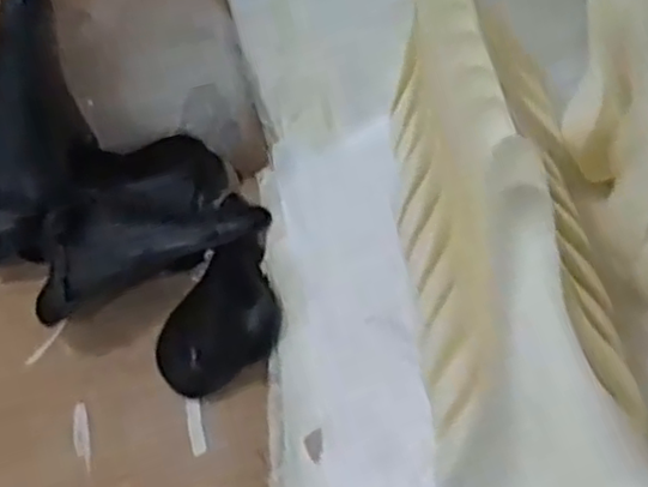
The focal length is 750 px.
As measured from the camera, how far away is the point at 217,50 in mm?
815

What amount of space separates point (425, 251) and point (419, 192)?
57 mm

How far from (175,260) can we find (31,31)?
0.940 feet

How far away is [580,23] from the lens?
729 millimetres

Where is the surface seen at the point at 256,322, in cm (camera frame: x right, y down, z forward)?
(-6.3, 7.5, 75.4)

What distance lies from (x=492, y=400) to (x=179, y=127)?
51.9cm

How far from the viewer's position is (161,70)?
84.9 centimetres

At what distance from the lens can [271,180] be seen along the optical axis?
838 millimetres

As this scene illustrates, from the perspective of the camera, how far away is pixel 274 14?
73.2 centimetres

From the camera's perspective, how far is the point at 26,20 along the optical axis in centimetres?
77.5

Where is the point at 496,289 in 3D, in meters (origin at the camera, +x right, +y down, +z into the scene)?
(0.134, 0.036, 0.576)

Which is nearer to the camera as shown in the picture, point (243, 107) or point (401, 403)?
point (401, 403)

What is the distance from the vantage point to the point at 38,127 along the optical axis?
2.723 feet

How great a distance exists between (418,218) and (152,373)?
341mm

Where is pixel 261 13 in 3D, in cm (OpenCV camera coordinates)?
(-6.1, -22.4, 73.1)

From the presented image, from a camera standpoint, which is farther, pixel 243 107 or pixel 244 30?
pixel 243 107

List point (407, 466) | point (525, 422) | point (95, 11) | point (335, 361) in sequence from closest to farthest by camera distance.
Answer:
point (525, 422) < point (407, 466) < point (335, 361) < point (95, 11)

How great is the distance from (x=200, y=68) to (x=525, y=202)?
43.4cm

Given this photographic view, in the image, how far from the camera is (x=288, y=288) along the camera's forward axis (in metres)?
0.785

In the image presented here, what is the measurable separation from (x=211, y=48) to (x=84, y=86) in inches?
6.46

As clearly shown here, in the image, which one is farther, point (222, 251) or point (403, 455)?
point (222, 251)

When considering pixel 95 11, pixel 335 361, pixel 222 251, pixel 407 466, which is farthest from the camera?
pixel 222 251

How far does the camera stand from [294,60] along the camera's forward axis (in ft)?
2.498
